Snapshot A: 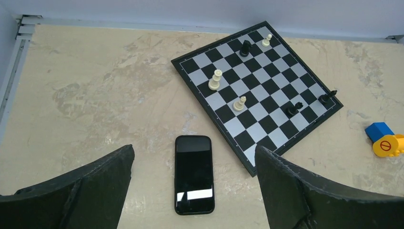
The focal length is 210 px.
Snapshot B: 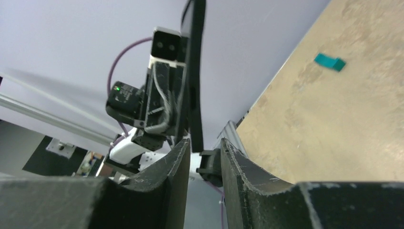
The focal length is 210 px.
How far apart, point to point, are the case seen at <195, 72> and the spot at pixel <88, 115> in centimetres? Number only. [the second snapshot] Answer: 85.6
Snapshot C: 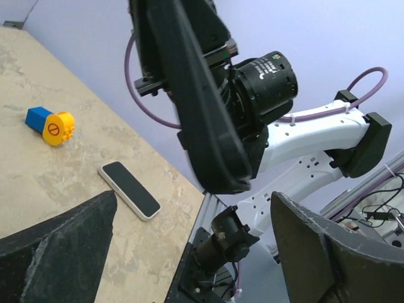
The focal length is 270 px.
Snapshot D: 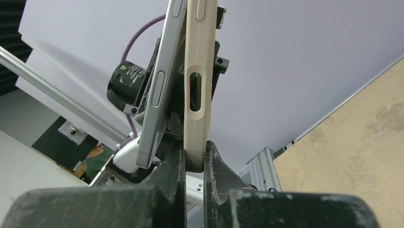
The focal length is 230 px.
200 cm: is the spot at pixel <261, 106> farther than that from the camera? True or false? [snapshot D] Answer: false
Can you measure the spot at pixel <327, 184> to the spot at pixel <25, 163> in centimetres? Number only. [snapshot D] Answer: 311.2
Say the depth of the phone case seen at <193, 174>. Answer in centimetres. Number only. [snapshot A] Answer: 39.7
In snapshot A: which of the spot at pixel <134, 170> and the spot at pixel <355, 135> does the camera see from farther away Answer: spot at pixel <355, 135>
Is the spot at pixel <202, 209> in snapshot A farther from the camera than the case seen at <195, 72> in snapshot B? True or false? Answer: true
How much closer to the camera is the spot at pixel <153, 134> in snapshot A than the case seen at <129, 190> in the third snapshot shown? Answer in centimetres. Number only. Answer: 15.2
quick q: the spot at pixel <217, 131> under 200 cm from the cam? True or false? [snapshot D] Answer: true
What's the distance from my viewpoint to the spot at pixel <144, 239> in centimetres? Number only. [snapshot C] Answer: 52.1
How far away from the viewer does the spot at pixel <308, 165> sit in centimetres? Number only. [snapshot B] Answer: 44.6
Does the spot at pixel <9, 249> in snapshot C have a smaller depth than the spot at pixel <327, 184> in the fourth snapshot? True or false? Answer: true
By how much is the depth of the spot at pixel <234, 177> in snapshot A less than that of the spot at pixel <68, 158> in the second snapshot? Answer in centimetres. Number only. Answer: 69.5
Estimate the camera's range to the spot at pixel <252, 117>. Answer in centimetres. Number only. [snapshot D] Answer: 74.2
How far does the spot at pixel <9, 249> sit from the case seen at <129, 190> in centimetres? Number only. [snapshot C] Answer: 51.5
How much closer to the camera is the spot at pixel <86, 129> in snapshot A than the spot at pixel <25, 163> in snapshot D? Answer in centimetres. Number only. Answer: 215.7
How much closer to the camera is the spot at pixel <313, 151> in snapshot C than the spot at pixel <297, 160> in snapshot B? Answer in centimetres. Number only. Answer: 8.0
